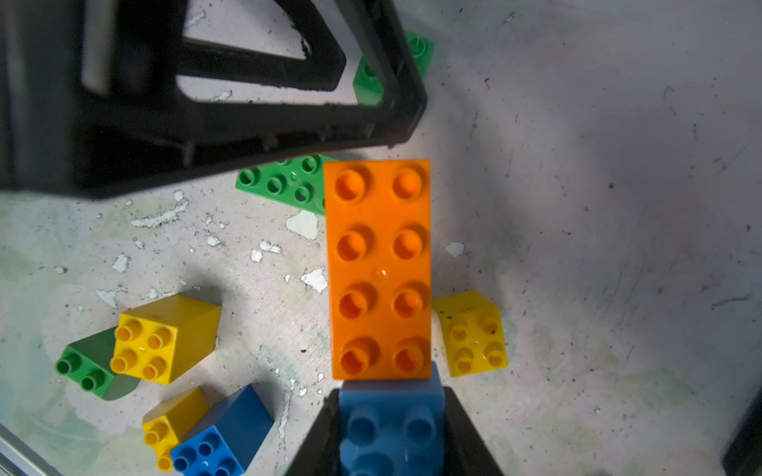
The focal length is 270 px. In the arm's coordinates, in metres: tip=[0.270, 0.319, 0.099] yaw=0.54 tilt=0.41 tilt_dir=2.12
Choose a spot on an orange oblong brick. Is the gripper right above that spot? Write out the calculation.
Orange oblong brick: at (377, 194)
Spot straight below the gripper: (386, 399)
Error right in the image ≈ -0.004 m
Error up in the image ≈ 0.065 m
Image right, in the arm's axes = (cos(yaw), sin(yaw)) = (cos(0.54), sin(0.54)) = (0.858, 0.514)
Image up, in the arm's axes = (-sin(yaw), cos(yaw)) = (-0.514, 0.858)
Move = error right · image right + error up · image up = -0.004 · (0.858, 0.514) + 0.065 · (-0.514, 0.858) = (-0.037, 0.054) m
Target = tip + move = (0.270, 0.319) + (-0.037, 0.054) = (0.233, 0.373) m
Distance to move = √((-0.037)² + 0.054²) = 0.065 m
Lined up (within 0.02 m)? 0.065 ≥ 0.02, so no
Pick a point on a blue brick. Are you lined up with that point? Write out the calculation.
Blue brick: at (393, 412)
Spot straight below the gripper: (386, 399)
Error right in the image ≈ 0.002 m
Error up in the image ≈ 0.007 m (measured in the arm's xy plane; from this camera angle, the point appears below the landing spot)
Image right, in the arm's axes = (cos(yaw), sin(yaw)) = (cos(0.54), sin(0.54)) = (0.858, 0.514)
Image up, in the arm's axes = (-sin(yaw), cos(yaw)) = (-0.514, 0.858)
Move = error right · image right + error up · image up = 0.002 · (0.858, 0.514) + 0.007 · (-0.514, 0.858) = (-0.002, 0.007) m
Target = tip + move = (0.270, 0.319) + (-0.002, 0.007) = (0.268, 0.326) m
Distance to move = √((-0.002)² + 0.007²) = 0.007 m
Lined up (within 0.02 m)? 0.007 < 0.02, so yes
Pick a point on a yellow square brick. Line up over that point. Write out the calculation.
Yellow square brick: at (466, 313)
Spot straight below the gripper: (386, 399)
Error right in the image ≈ 0.043 m
Error up in the image ≈ 0.015 m
Image right, in the arm's axes = (cos(yaw), sin(yaw)) = (cos(0.54), sin(0.54)) = (0.858, 0.514)
Image up, in the arm's axes = (-sin(yaw), cos(yaw)) = (-0.514, 0.858)
Move = error right · image right + error up · image up = 0.043 · (0.858, 0.514) + 0.015 · (-0.514, 0.858) = (0.029, 0.035) m
Target = tip + move = (0.270, 0.319) + (0.029, 0.035) = (0.299, 0.354) m
Distance to move = √(0.029² + 0.035²) = 0.045 m
Lined up before moving (within 0.02 m)? 0.045 ≥ 0.02, so no
